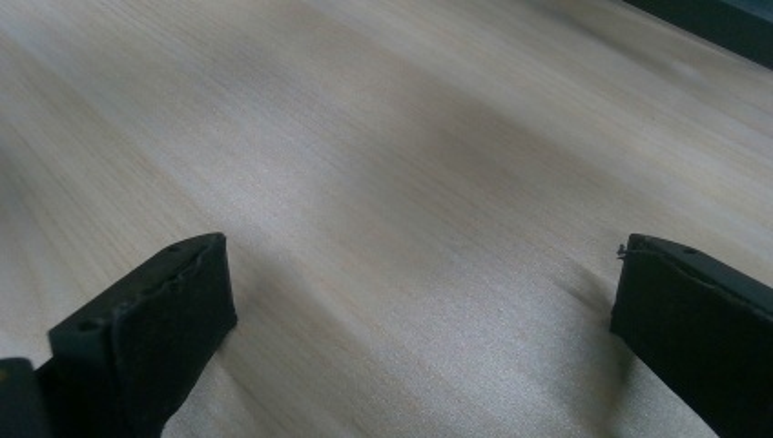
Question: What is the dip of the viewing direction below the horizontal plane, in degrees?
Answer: 66

